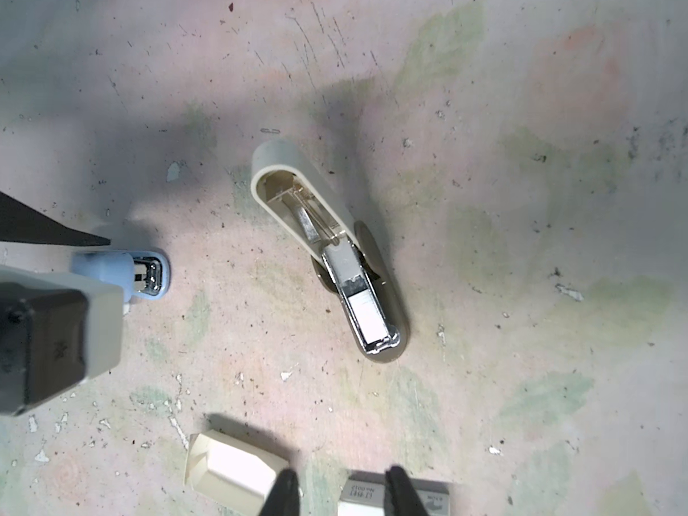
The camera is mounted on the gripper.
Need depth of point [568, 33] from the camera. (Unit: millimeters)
173 millimeters.
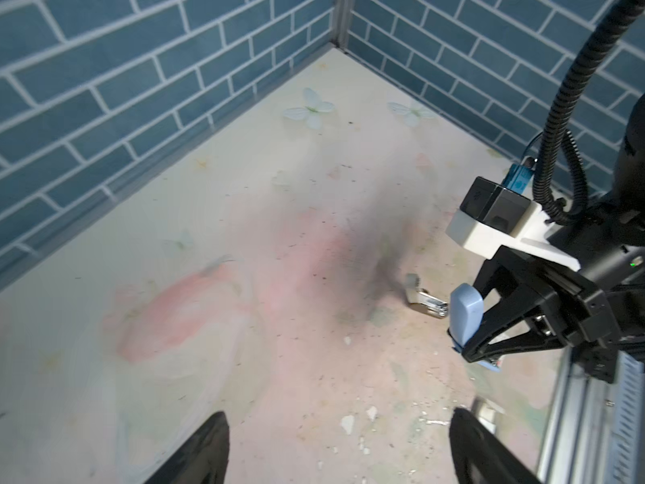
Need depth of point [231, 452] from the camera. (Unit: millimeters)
315 millimeters.
